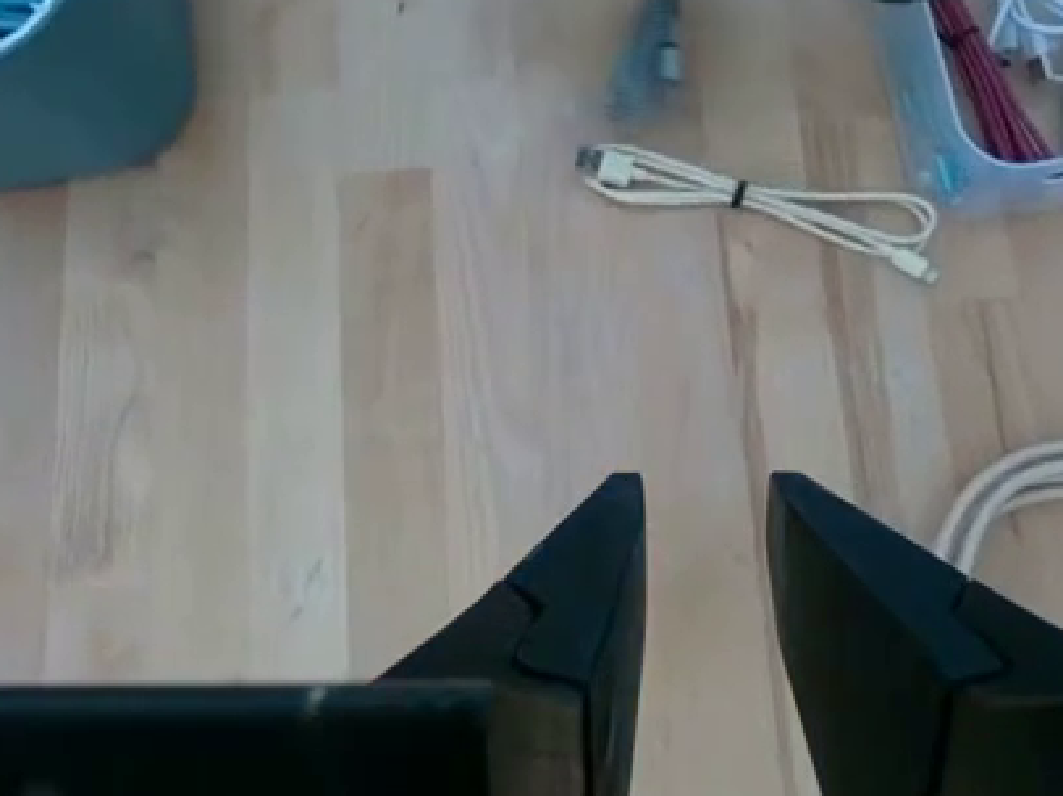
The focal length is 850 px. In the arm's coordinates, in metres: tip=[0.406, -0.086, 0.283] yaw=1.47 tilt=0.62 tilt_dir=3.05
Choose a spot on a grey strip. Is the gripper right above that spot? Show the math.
Grey strip: pixel (652, 43)
Where the gripper would land: (653, 565)
Error right in the picture ≈ 0.001 m
Error up in the picture ≈ 0.262 m
Picture right, in the arm's axes = (cos(yaw), sin(yaw)) = (cos(1.47), sin(1.47)) = (0.101, 0.995)
Picture up, in the arm's axes = (-sin(yaw), cos(yaw)) = (-0.995, 0.101)
Move = error right × picture right + error up × picture up = 0.001 × (0.101, 0.995) + 0.262 × (-0.995, 0.101) = (-0.261, 0.027) m
New position = tip + move = (0.406, -0.086) + (-0.261, 0.027) = (0.145, -0.059) m
Distance to move = √((-0.261)² + 0.027²) = 0.262 m
Lined up (within 0.02 m)? 0.262 ≥ 0.02, so no
